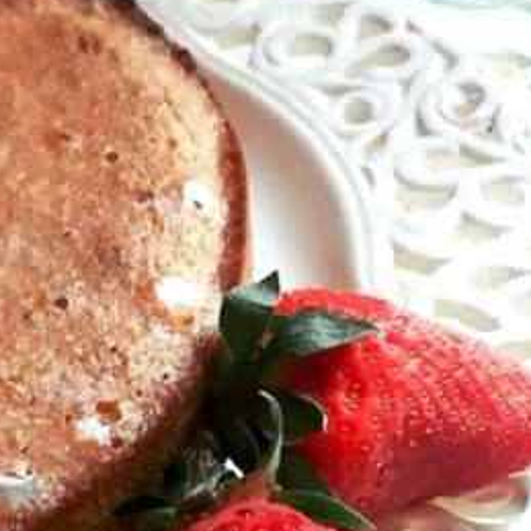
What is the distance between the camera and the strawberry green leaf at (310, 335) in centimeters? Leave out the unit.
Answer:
36.9
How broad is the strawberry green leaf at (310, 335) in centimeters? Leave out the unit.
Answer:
0.6
